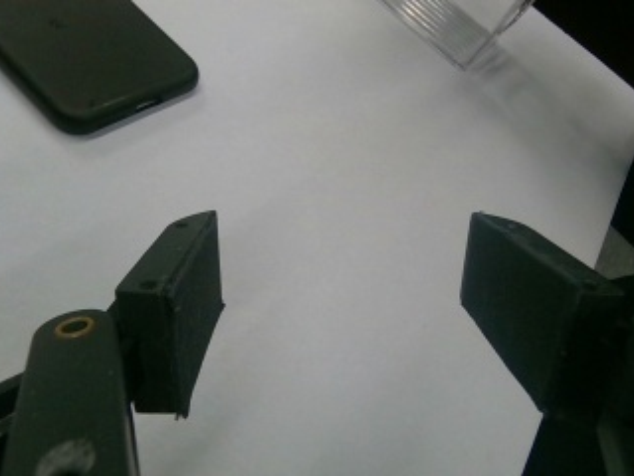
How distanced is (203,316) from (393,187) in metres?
0.176

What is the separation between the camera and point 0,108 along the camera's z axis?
17.2cm

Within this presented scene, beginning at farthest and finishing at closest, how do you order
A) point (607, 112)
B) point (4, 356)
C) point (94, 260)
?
point (607, 112) > point (94, 260) > point (4, 356)

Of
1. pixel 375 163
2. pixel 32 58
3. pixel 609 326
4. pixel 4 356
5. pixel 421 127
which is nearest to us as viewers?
pixel 609 326

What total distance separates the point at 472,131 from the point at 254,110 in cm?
16.3

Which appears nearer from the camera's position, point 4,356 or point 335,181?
point 4,356

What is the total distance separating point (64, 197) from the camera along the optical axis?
6.46 inches

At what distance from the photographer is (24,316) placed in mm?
139

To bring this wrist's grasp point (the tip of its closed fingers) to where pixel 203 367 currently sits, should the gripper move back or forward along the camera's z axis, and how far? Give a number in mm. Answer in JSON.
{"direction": "forward", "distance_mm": 43}

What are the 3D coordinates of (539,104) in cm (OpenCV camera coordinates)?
(18.9, -11.4, 37.1)

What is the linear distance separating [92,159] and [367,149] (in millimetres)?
147

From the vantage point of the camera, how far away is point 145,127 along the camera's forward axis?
196mm

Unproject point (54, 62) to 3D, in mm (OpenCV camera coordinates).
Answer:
(-115, -77, 182)

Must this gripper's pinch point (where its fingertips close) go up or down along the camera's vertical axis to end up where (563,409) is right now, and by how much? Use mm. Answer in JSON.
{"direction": "down", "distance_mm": 28}

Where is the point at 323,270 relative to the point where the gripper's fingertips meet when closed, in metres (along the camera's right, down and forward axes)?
(-0.002, 0.013, 0.086)

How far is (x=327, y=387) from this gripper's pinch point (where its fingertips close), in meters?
0.082

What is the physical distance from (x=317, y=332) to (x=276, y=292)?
0.079 ft

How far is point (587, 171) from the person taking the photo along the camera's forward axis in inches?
13.64

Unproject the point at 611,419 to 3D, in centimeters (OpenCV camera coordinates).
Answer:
(4.7, 2.9, 7.0)

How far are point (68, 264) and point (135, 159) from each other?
0.056 meters

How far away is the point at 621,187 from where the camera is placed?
0.357m

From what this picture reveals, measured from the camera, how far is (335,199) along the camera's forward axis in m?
0.223

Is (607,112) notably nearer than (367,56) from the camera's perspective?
No

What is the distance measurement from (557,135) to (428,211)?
184 millimetres

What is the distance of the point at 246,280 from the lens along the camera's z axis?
0.589 feet

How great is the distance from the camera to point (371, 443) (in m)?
0.167

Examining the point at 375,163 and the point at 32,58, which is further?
the point at 375,163
